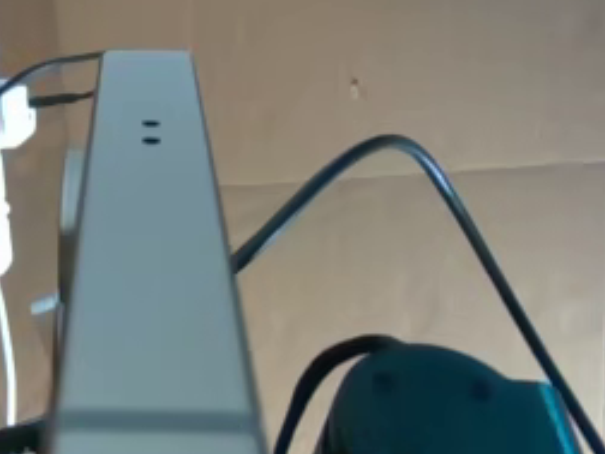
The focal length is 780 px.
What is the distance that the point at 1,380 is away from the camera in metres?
0.64

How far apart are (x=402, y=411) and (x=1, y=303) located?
1.581ft

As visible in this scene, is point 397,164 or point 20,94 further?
point 397,164

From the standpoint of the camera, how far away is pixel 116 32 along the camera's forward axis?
3.133 feet

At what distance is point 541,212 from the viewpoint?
1.03m

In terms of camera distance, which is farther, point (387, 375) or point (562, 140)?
point (562, 140)

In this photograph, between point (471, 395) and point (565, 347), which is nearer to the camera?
point (471, 395)

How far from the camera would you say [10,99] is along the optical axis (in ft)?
1.78

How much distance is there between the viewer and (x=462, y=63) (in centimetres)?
98.8

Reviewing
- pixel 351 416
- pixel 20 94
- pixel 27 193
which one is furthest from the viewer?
pixel 27 193

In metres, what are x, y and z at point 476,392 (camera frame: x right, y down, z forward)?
(0.046, 0.046, 0.229)

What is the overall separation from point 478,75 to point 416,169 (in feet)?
0.42

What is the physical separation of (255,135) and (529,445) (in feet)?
2.62

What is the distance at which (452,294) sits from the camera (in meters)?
1.05

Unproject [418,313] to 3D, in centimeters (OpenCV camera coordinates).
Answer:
(14.1, 11.1, 105.1)

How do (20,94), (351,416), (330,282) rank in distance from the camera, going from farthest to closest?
1. (330,282)
2. (20,94)
3. (351,416)

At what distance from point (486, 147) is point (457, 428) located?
32.47 inches

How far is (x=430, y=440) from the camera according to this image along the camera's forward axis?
0.700 ft

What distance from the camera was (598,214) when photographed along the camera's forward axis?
40.73 inches

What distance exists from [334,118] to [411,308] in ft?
0.86

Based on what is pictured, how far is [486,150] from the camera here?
1012 millimetres

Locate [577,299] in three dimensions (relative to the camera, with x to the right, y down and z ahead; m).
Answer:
(0.328, 0.090, 1.055)
